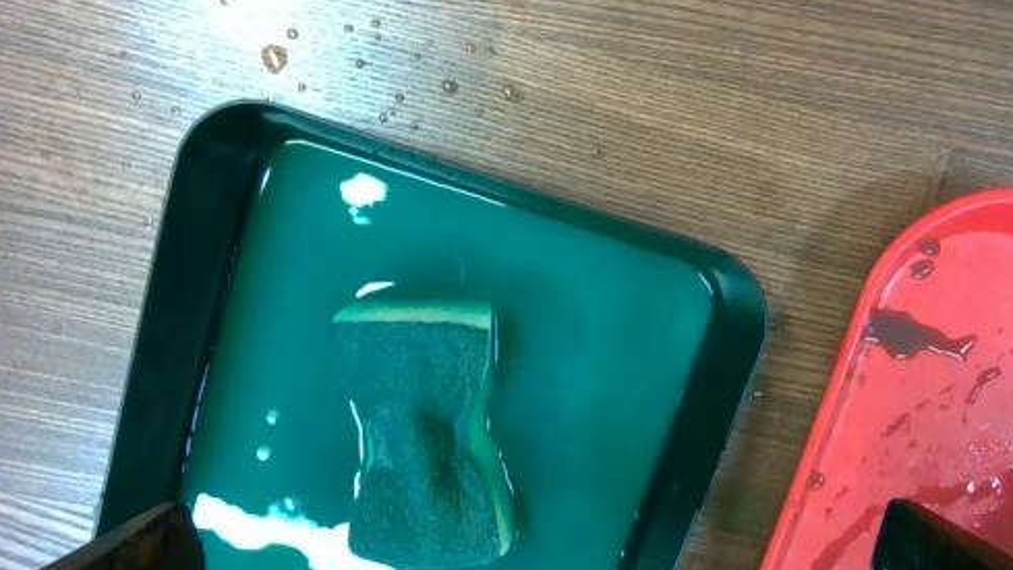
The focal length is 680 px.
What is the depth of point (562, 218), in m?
0.24
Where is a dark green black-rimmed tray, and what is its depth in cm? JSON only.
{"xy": [235, 139], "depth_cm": 21.8}
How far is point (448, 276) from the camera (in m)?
0.24
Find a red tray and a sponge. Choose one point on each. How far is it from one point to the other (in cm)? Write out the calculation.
Red tray: at (1011, 413), depth: about 24.2 cm
Sponge: at (413, 347), depth: about 21.6 cm
Gap across the image: about 21.3 cm
Depth gap = 24.2 - 21.6 = 2.6 cm
Total distance = sqrt(gap across the image^2 + depth gap^2) = sqrt(21.3^2 + 2.6^2) = 21.5 cm
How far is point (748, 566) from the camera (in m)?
0.26
